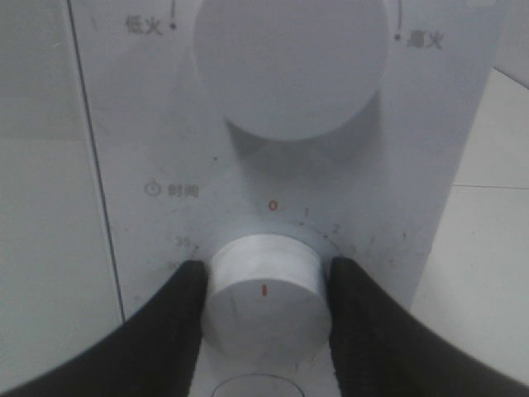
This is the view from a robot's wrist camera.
relative position of the knob seen at (267, 316) wrt fingertips in gripper coords
Give it in centimeters.
right 0.0 centimetres, down 0.1 centimetres and back 1.0 centimetres

relative position of the round button seen at (289, 68) wrt fingertips in gripper coords
Give it in centimeters.
right 0.4 centimetres, up 6.4 centimetres and back 2.0 centimetres

